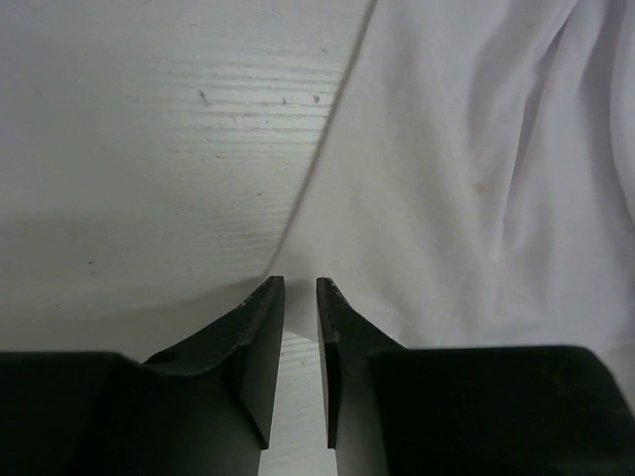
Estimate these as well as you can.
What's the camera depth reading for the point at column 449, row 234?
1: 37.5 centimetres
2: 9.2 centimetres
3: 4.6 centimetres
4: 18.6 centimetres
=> 4
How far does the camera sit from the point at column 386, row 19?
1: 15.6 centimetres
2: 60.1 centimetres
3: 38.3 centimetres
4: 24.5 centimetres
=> 1
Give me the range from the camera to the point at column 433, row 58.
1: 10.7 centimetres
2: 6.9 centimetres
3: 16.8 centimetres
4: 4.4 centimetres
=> 3
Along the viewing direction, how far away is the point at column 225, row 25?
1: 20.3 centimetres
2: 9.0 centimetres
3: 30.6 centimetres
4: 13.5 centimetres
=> 4
